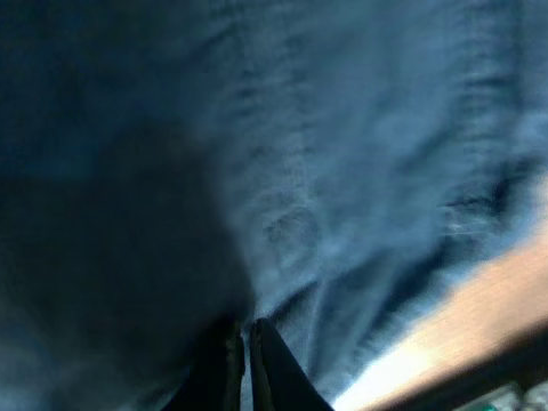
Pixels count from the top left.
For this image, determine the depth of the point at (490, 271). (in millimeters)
approx. 208 mm
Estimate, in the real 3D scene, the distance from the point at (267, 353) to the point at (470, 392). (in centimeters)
approx. 24.8 cm
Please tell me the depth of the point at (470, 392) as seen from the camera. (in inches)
approx. 10.2 in
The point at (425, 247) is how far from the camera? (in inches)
approx. 7.0 in
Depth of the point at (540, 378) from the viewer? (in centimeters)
approx. 26.0 cm
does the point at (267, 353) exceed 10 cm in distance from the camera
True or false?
false
